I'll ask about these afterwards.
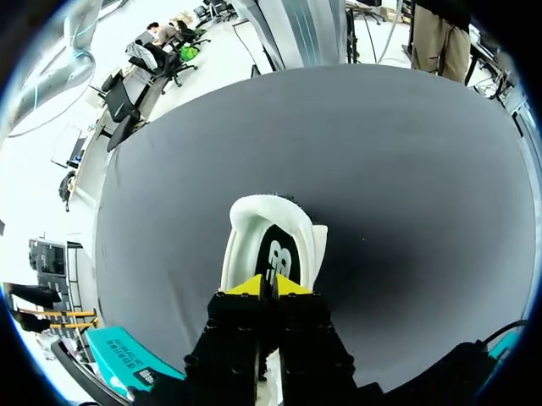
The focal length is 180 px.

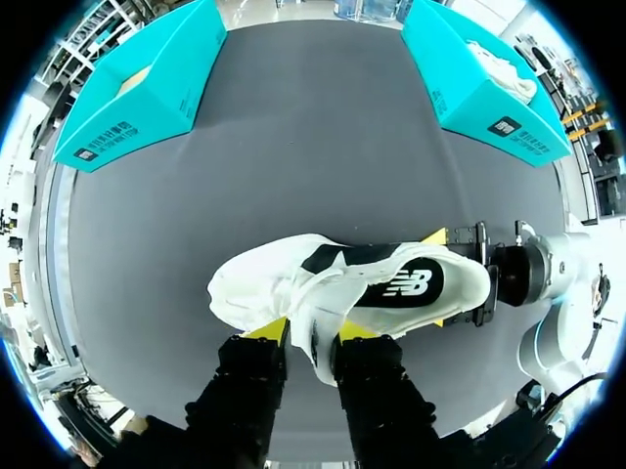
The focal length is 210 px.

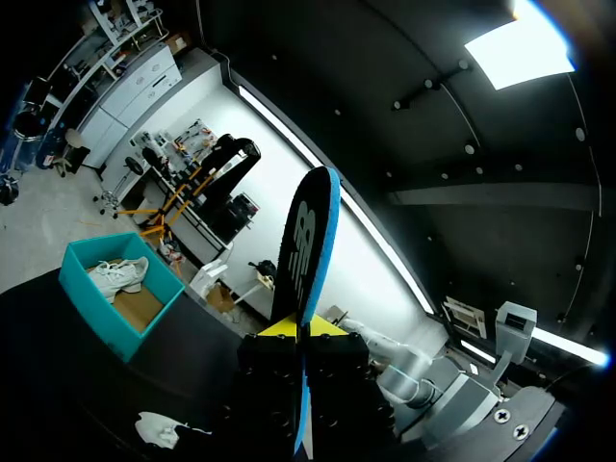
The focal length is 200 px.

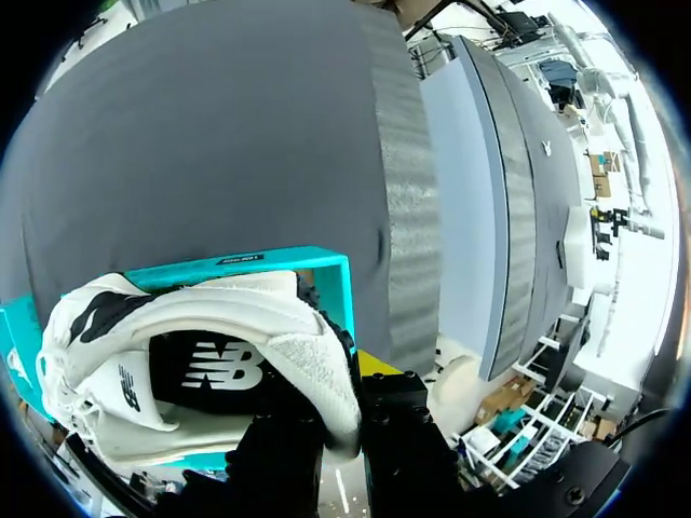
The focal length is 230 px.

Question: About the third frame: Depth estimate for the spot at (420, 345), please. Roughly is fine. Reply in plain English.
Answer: Maybe 3.98 m.

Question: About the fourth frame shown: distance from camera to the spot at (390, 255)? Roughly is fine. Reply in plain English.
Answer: Maybe 0.39 m.

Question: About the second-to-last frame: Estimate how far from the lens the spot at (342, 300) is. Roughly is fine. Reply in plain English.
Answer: Approximately 3.55 m.

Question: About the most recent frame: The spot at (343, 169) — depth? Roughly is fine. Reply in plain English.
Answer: Estimated at 0.34 m.

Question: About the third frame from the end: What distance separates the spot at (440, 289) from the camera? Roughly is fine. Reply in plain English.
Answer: Depth: 0.21 m.

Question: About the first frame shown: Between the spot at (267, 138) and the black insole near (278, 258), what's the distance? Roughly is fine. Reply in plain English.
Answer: That's roughly 0.19 m.

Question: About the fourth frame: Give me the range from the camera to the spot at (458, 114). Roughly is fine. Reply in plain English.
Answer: About 0.59 m from the camera.

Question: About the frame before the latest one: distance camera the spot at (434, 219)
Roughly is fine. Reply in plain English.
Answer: Somewhere near 2.96 m.

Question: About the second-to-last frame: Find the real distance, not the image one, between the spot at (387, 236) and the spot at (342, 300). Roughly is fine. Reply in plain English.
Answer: That's roughly 1.41 m.

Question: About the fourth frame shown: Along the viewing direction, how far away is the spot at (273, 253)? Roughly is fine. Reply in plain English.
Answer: Somewhere near 0.27 m.

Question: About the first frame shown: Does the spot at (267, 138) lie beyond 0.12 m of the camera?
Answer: Yes.

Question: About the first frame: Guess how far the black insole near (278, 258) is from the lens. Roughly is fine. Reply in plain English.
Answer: The camera is 0.16 m from the black insole near (278, 258).

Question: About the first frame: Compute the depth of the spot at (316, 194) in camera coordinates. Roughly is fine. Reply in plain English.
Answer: Around 0.22 m.

